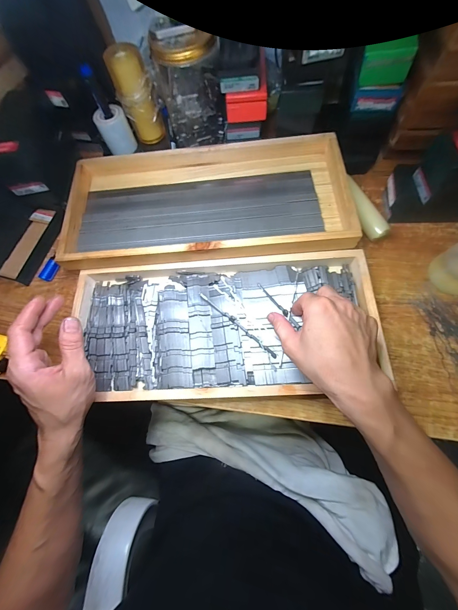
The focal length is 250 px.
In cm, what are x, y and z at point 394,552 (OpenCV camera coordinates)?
(22.9, 34.2, 34.6)

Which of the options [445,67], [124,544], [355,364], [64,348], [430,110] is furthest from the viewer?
[124,544]

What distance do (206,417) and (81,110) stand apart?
2.095 feet

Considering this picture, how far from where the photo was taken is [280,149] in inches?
16.63

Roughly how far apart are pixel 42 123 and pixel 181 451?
25.54 inches

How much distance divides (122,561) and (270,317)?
424 millimetres

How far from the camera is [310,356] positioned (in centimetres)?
25.7

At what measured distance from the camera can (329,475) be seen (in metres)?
0.405

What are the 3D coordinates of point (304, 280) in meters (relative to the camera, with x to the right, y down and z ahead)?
(0.111, -0.035, 0.369)

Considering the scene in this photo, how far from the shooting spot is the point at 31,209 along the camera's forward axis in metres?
0.458

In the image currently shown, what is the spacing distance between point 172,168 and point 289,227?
22.9 cm

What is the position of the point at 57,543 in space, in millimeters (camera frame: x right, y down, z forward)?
(-196, 272, 286)

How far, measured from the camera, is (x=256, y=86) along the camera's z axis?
1.187 feet

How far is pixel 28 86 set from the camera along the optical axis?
409 mm

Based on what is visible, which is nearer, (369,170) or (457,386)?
(457,386)

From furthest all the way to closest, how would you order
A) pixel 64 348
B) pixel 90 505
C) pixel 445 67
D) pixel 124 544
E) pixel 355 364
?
pixel 90 505, pixel 124 544, pixel 445 67, pixel 64 348, pixel 355 364

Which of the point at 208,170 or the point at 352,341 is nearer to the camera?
the point at 352,341

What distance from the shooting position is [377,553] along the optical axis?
335 millimetres

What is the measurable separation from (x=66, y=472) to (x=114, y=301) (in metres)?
0.220

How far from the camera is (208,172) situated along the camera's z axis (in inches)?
17.12

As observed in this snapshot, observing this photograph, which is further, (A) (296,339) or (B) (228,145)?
(B) (228,145)

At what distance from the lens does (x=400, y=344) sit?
343 mm

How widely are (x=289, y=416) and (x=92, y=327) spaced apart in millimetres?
310
